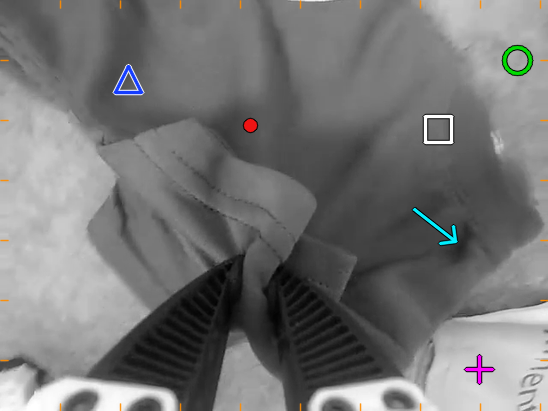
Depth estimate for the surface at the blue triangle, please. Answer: 7.0 inches
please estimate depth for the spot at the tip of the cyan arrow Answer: 8.2 inches
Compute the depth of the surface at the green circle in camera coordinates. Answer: 7.6 inches
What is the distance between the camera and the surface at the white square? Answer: 7.6 inches
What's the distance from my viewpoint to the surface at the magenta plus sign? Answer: 8.4 inches
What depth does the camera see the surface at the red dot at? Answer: 7.3 inches
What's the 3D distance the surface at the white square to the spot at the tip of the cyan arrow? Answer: 2.4 inches
